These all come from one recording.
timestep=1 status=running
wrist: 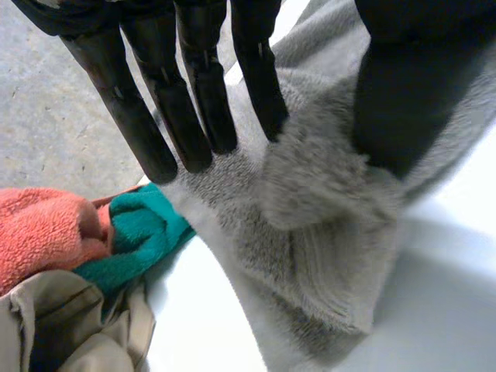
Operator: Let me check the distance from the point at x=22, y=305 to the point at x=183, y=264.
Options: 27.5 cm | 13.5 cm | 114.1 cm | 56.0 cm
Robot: 13.5 cm
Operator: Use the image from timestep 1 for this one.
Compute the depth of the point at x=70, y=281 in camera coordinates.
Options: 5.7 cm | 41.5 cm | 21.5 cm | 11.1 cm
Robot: 21.5 cm
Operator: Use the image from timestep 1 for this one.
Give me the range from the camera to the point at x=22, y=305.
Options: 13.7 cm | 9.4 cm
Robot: 13.7 cm
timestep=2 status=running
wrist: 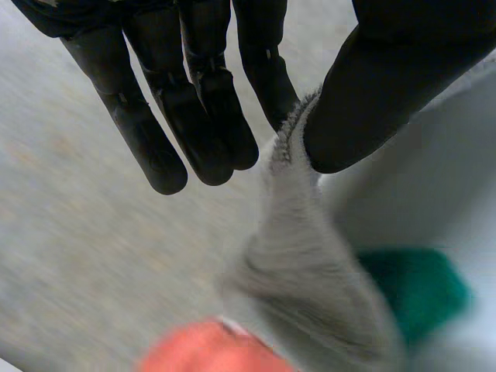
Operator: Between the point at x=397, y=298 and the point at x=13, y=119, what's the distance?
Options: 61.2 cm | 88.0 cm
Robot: 61.2 cm
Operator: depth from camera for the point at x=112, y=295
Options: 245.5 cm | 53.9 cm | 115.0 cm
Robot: 53.9 cm
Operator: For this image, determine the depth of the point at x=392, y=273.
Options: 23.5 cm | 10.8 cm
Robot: 23.5 cm
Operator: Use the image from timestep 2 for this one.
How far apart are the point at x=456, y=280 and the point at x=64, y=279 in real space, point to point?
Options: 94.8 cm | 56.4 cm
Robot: 56.4 cm
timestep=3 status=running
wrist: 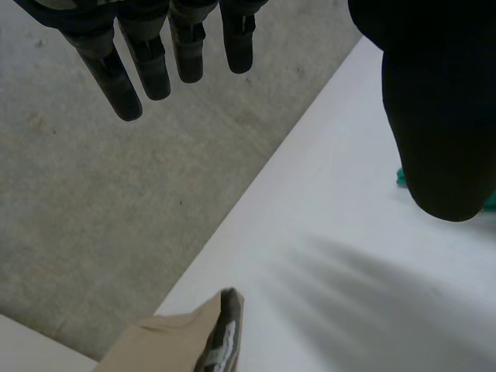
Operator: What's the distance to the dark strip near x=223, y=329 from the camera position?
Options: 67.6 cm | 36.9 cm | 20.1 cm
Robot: 36.9 cm
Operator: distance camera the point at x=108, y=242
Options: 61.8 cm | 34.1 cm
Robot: 61.8 cm
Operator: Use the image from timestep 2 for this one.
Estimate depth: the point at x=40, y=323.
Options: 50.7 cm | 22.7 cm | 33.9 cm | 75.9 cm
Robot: 50.7 cm
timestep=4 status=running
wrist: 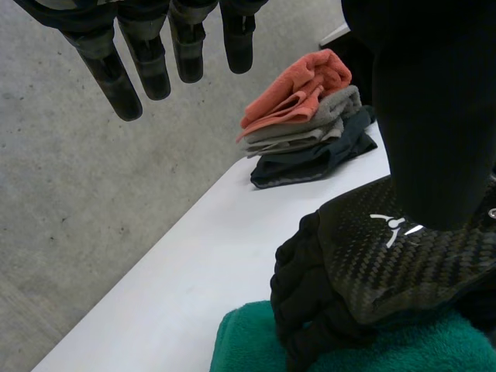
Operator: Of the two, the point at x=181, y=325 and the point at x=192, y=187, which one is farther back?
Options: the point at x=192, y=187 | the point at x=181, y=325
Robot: the point at x=192, y=187
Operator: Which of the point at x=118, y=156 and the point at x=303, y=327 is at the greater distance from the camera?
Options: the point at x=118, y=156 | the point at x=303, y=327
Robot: the point at x=118, y=156
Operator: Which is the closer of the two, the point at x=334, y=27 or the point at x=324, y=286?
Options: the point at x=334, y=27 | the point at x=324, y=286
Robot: the point at x=324, y=286
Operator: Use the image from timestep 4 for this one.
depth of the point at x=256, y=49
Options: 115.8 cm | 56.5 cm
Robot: 115.8 cm
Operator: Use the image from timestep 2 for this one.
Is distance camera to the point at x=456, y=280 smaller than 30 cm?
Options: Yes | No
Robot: Yes
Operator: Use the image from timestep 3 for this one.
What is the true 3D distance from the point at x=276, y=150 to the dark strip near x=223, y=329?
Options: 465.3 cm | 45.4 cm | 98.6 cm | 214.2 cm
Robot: 45.4 cm
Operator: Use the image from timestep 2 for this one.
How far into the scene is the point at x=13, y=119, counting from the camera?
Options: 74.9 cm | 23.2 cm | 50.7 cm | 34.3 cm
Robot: 50.7 cm
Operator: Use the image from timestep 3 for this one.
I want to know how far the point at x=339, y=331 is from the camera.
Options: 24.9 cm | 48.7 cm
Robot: 24.9 cm
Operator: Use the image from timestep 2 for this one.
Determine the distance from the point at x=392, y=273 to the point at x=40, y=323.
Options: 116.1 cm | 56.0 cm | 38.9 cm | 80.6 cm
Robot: 56.0 cm
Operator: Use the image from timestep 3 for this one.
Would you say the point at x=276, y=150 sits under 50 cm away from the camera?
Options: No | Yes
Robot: No
